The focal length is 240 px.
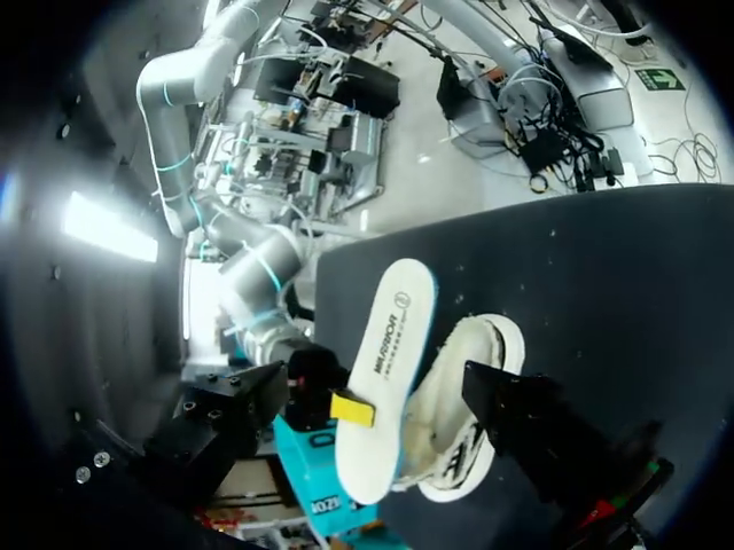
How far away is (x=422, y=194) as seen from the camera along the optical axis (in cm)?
139.0

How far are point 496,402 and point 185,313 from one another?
15.488ft

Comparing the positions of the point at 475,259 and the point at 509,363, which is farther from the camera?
the point at 475,259

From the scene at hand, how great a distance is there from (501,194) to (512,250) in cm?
83.5

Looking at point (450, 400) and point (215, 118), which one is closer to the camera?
point (450, 400)

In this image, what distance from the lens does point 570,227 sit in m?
0.171

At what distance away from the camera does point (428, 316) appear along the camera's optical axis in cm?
16.0

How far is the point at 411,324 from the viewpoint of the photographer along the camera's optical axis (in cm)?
17.3

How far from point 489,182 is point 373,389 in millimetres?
1051

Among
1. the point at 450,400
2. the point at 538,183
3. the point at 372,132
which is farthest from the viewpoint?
the point at 372,132

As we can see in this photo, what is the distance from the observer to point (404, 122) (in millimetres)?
1576

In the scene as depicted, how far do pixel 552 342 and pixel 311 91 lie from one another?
228.5 cm

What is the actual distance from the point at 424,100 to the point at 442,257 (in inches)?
65.80

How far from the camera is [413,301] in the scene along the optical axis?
0.573 feet

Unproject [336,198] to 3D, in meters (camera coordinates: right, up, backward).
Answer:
(-0.379, 0.859, -2.412)

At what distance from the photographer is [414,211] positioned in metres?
1.451

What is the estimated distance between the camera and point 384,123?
1825 mm

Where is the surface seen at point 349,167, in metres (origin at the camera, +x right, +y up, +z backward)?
(-0.229, 1.092, -2.152)

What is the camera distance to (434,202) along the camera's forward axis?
129.7 centimetres

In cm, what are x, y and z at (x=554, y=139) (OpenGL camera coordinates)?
(68.3, 53.5, -59.9)

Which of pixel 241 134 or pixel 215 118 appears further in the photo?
pixel 215 118

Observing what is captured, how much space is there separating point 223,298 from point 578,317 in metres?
0.457

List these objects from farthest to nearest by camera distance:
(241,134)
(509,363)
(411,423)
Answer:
(241,134) > (411,423) > (509,363)
